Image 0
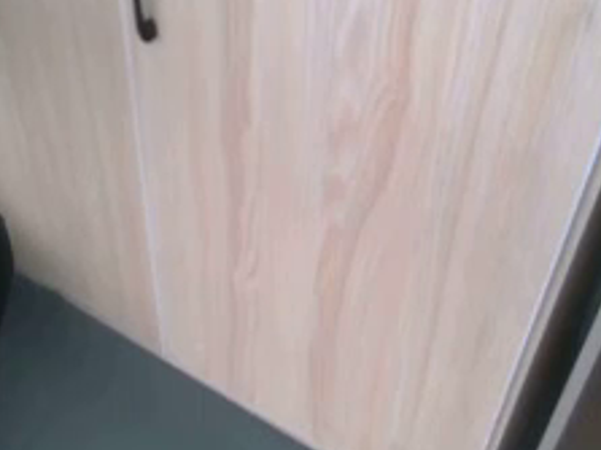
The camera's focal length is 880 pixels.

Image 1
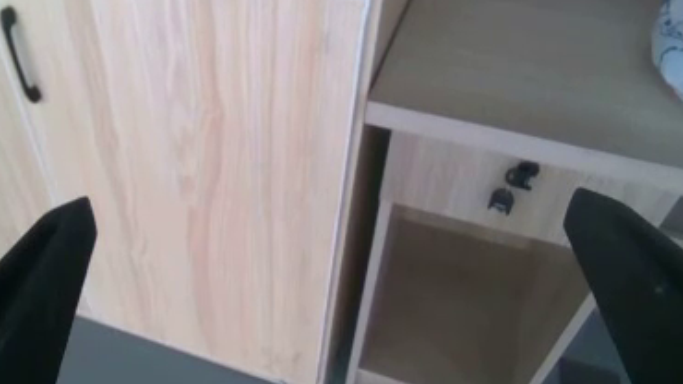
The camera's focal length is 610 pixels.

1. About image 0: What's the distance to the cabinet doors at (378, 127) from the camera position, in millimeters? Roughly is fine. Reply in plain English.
The camera is 722 mm from the cabinet doors at (378, 127).
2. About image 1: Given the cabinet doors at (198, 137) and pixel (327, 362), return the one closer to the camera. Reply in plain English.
The cabinet doors at (198, 137).
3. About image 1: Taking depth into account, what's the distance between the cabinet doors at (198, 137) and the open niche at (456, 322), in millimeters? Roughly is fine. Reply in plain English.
It's about 618 mm.
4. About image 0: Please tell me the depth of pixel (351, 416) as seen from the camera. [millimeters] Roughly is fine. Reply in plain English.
Roughly 991 mm from the viewpoint.
